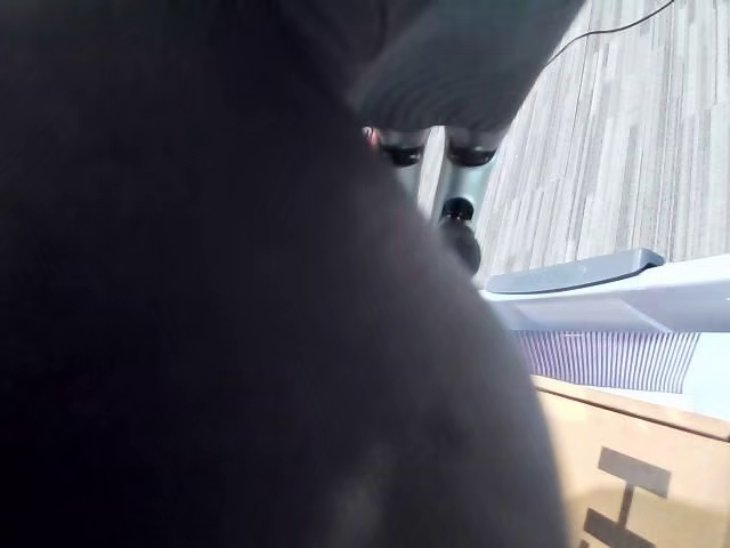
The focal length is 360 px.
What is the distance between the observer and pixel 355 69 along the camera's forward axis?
7.0 cm

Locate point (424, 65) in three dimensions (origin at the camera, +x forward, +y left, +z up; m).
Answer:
(0.084, -0.018, 0.053)

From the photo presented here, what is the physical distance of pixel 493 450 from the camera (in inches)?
2.70

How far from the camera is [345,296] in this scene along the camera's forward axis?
61mm

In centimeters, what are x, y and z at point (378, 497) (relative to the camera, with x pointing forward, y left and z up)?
(5.6, -0.5, -3.2)

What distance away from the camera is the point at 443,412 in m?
0.065

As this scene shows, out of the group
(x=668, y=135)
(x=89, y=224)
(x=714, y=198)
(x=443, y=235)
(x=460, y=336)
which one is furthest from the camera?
(x=668, y=135)

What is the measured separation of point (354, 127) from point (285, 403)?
53 mm

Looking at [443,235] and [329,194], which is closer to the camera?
[329,194]

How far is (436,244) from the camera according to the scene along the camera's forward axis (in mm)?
77

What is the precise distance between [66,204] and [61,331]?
1.8 cm

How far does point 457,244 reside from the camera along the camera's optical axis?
138 mm

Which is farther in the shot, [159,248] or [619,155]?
[619,155]

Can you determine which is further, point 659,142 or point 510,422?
point 659,142

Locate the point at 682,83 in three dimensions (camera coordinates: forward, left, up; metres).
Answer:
(0.840, -0.806, 0.498)

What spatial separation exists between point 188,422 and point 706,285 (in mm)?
327

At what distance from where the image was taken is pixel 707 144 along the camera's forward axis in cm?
73.9

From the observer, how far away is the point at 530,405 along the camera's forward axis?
7.9cm

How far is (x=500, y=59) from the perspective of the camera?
3.45 inches

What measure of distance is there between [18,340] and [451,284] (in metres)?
0.072

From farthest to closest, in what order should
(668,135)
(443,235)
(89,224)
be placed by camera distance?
(668,135), (443,235), (89,224)

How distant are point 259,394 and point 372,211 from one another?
3.8 centimetres
